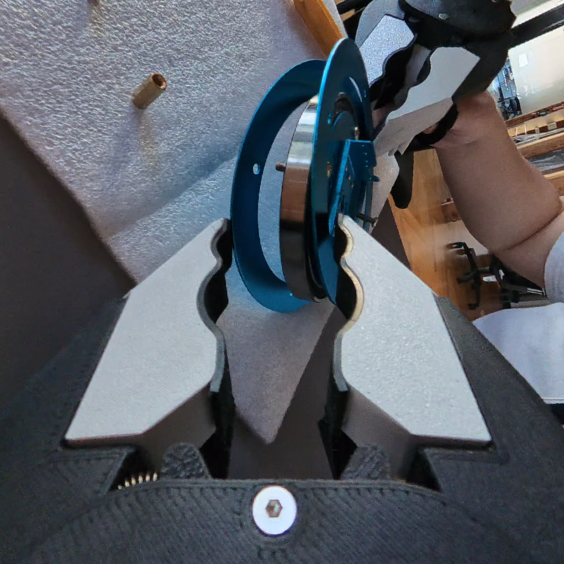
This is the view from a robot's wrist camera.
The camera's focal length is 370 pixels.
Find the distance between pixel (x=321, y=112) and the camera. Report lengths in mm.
Approximately 127 millimeters

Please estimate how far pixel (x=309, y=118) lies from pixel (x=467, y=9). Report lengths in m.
Approximately 0.180 meters

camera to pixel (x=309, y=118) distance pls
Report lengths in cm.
Approximately 13.0 centimeters

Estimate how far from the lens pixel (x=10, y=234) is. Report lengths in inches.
Approximately 4.1 inches

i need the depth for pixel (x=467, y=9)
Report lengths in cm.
Approximately 22.0 centimeters

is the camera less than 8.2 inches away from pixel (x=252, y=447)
Yes

